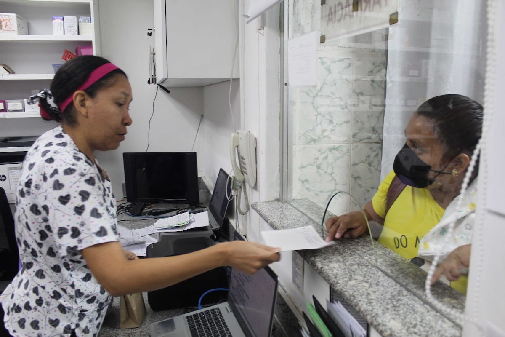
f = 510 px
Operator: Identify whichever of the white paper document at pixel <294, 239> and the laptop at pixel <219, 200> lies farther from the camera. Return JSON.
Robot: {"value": "laptop"}
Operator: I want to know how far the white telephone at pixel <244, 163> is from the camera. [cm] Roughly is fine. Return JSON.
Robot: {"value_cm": 186}
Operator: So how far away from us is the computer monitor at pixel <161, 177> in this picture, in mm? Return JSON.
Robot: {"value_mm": 2650}
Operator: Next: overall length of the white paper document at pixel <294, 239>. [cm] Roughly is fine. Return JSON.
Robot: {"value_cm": 19}
